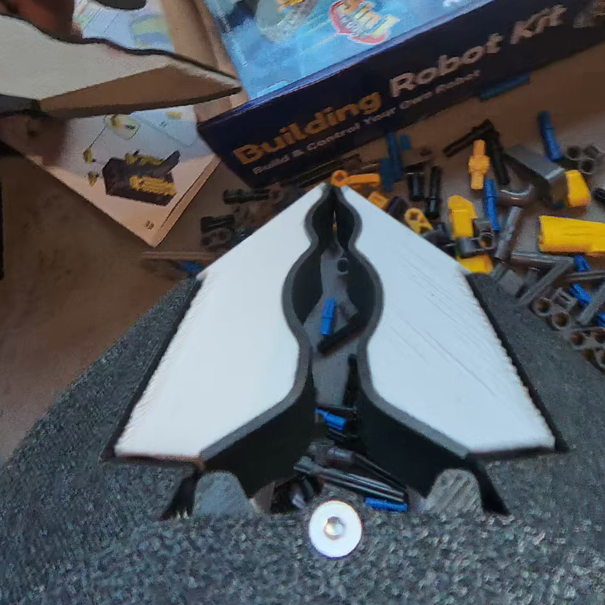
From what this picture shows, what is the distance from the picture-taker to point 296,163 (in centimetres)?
20.2

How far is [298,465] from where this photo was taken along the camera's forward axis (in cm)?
18.8

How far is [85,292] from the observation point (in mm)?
237

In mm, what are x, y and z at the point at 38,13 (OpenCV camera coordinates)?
(-106, -117, 178)

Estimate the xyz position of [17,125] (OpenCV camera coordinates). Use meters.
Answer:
(-0.160, -0.101, 0.259)

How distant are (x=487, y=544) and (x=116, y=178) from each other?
9.47 inches

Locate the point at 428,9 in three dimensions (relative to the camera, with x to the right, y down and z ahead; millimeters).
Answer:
(62, -143, 200)

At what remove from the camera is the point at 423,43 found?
150 millimetres

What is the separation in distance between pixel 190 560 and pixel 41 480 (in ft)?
0.08

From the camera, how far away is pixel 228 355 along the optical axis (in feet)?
0.27

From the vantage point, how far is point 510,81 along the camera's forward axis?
0.19 metres

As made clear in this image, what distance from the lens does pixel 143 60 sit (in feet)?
0.47

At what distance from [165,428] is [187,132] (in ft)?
0.66

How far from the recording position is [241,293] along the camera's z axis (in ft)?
0.31

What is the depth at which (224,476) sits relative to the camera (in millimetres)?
65
